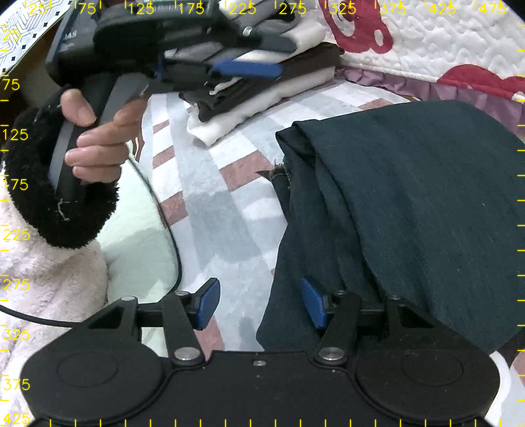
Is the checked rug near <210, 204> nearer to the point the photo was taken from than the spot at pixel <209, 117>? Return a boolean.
True
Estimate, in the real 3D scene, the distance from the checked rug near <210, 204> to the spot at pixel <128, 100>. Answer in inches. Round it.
7
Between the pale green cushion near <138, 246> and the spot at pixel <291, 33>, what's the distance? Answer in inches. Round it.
18
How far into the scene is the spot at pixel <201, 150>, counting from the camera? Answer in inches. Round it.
17
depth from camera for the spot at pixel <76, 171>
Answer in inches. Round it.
5
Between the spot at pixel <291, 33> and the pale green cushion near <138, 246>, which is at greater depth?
spot at pixel <291, 33>
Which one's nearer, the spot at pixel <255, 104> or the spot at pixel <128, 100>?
spot at pixel <128, 100>
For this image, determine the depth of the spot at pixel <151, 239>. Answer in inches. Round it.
12
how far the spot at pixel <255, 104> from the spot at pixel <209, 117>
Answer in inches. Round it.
4
